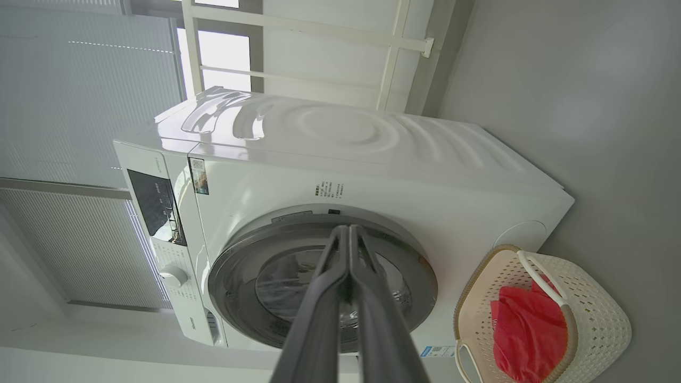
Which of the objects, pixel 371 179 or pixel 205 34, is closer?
pixel 371 179

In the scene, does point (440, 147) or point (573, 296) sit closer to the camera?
point (573, 296)

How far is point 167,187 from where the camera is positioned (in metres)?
0.443

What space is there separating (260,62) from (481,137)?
1.011 m

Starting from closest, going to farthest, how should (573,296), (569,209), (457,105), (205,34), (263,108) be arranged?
1. (573,296)
2. (569,209)
3. (263,108)
4. (457,105)
5. (205,34)

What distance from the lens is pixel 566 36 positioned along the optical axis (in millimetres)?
523

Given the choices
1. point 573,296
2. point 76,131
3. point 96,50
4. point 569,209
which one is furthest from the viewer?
point 76,131

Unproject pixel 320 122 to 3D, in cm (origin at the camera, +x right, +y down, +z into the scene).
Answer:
(-3.9, -15.6, 59.9)

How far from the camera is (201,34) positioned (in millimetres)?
1124

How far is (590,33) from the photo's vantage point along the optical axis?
1.536ft

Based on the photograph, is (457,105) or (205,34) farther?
(205,34)

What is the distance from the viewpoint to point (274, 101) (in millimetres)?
681

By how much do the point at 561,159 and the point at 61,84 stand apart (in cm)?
219.5

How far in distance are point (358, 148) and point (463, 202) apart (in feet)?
0.693

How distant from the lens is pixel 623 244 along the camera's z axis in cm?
38.6

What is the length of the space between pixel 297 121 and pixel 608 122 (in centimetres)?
58.2

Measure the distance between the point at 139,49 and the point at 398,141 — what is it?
5.001 ft

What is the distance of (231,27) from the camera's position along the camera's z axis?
111.7 cm

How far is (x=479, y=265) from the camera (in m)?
0.536

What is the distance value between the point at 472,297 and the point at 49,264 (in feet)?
10.091

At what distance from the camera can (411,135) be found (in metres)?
0.602

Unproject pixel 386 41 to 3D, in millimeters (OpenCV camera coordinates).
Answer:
(202, -611, 1059)

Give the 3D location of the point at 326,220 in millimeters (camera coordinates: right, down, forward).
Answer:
(-17, 49, 417)
